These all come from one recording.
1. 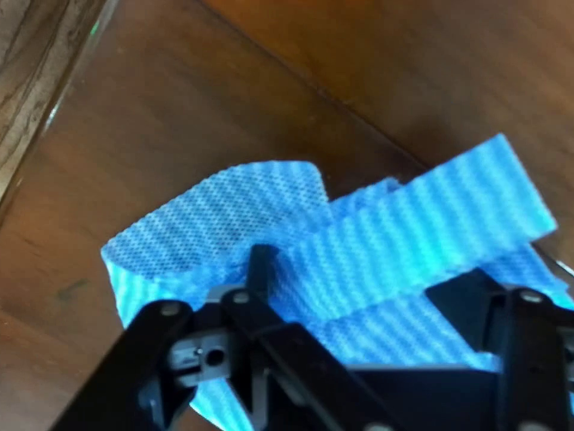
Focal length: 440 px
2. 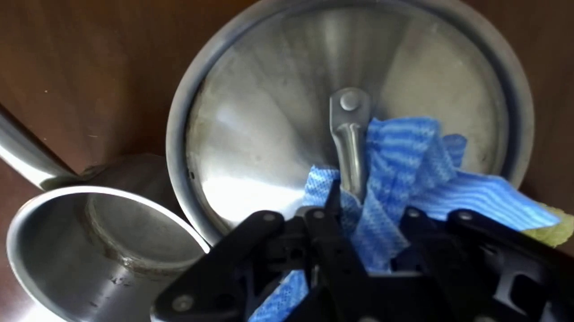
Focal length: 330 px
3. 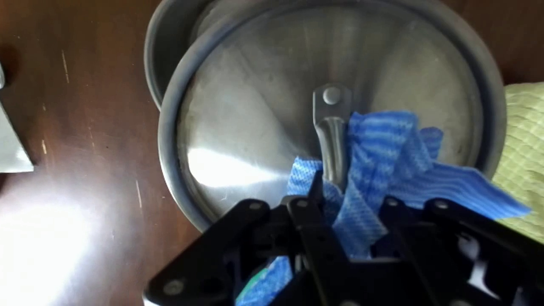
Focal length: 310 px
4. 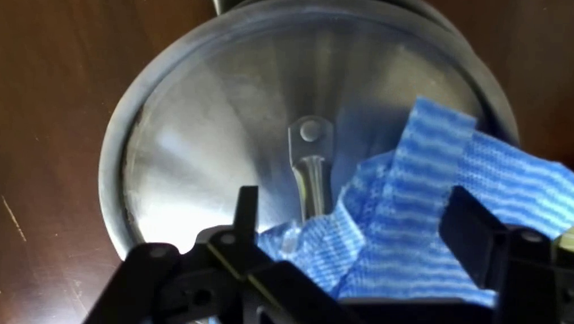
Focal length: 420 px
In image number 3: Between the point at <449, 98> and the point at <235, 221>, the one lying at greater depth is the point at <449, 98>.
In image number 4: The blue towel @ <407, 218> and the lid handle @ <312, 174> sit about 4.0 centimetres from each other.
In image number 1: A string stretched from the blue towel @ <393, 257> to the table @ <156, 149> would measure 8.7 centimetres.
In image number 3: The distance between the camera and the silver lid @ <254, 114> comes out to 17.4 centimetres.
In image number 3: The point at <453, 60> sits 15.5 centimetres from the camera.
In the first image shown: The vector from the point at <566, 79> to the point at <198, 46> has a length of 11.9 centimetres.
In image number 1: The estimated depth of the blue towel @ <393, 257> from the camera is 13.7 centimetres.
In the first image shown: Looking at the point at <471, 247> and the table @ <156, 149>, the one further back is the table @ <156, 149>.
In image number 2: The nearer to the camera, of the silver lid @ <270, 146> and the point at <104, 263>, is the silver lid @ <270, 146>.
